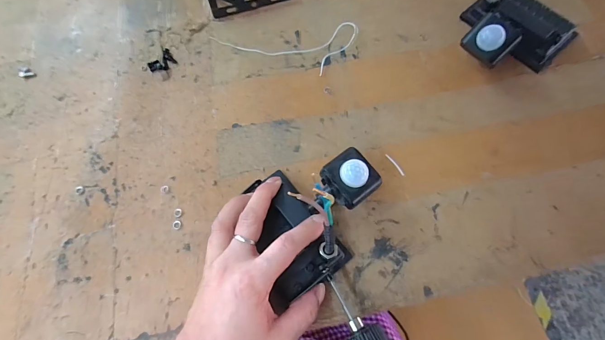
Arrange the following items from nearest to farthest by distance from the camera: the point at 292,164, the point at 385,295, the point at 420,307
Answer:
the point at 385,295, the point at 292,164, the point at 420,307

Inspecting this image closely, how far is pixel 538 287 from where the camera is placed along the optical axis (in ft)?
3.517

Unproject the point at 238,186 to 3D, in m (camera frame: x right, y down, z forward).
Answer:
(-0.064, 0.016, 0.316)

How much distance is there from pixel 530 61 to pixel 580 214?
171 mm

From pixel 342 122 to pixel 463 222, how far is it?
152mm

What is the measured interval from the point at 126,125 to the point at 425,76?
0.331 meters

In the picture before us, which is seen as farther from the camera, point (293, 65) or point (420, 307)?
point (420, 307)

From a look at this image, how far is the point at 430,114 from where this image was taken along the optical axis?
13.44 inches

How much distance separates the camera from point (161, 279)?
282 millimetres

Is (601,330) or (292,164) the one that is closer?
(292,164)

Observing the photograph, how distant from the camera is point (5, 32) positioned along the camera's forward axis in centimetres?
37.7

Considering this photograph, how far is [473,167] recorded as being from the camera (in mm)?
323

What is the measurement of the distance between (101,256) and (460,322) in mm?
1033

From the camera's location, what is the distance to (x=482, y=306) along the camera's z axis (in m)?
1.001

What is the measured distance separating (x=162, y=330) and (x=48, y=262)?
0.124m

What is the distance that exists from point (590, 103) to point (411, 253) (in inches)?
10.26

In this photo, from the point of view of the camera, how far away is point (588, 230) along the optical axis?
30.7cm

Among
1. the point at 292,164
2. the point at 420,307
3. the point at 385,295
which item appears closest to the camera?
the point at 385,295

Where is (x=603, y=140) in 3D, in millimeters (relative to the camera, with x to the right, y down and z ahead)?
(303, -30, 336)

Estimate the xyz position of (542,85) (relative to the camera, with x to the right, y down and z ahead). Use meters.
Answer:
(0.264, -0.093, 0.365)

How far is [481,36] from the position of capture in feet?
1.059

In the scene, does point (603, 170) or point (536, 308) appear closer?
point (603, 170)

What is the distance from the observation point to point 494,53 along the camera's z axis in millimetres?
325
